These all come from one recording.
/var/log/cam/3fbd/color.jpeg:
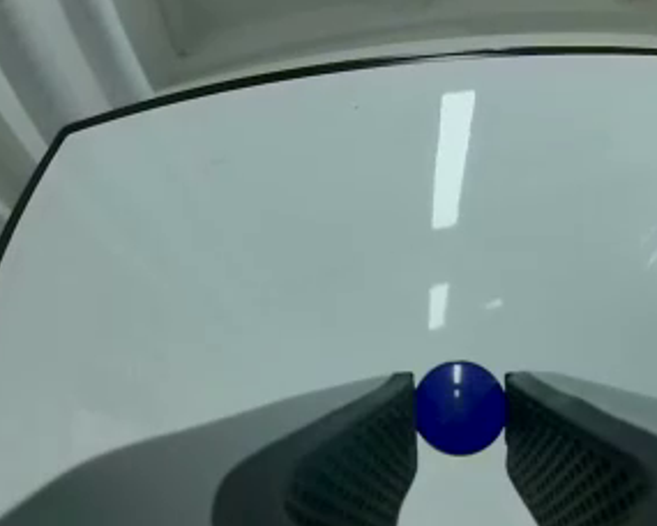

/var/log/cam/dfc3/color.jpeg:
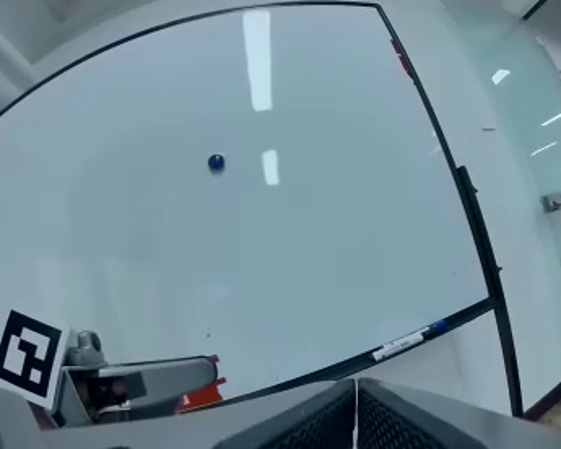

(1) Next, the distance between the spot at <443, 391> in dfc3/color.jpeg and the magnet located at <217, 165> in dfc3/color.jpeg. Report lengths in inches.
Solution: 37.5 in
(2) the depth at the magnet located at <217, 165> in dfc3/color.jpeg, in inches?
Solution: 19.0 in
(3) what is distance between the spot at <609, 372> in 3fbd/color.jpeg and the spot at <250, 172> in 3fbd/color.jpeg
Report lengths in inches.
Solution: 12.5 in
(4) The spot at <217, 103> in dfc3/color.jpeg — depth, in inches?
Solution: 20.4 in
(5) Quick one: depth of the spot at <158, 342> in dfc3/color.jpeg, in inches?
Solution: 16.6 in
